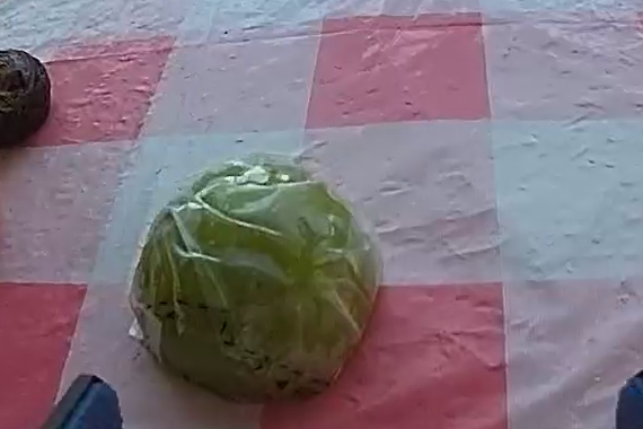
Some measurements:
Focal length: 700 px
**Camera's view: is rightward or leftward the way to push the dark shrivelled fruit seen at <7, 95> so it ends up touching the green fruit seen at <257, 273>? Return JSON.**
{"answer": "rightward"}

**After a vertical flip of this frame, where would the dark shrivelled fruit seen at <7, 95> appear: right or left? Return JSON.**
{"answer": "left"}

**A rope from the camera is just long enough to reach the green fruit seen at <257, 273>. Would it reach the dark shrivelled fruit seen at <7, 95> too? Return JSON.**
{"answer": "no"}

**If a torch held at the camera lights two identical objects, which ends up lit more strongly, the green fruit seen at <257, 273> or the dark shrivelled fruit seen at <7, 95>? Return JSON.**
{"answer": "the green fruit"}

